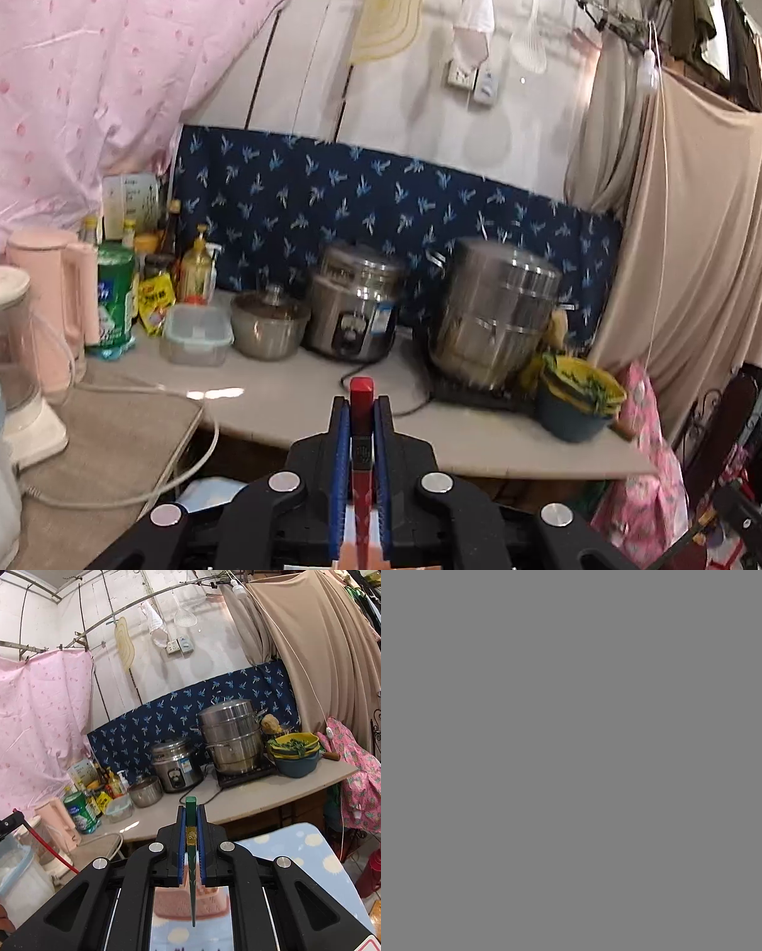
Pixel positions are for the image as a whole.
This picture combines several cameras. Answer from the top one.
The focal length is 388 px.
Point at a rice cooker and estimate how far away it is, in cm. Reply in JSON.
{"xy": [353, 300], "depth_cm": 87.6}
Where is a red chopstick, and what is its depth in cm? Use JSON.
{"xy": [361, 400], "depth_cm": 11.9}
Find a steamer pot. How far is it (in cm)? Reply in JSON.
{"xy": [495, 313], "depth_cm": 80.0}
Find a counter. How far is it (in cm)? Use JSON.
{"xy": [296, 394], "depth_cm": 75.9}
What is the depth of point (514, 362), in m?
0.86
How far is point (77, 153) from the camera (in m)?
0.57
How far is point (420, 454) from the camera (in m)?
0.10
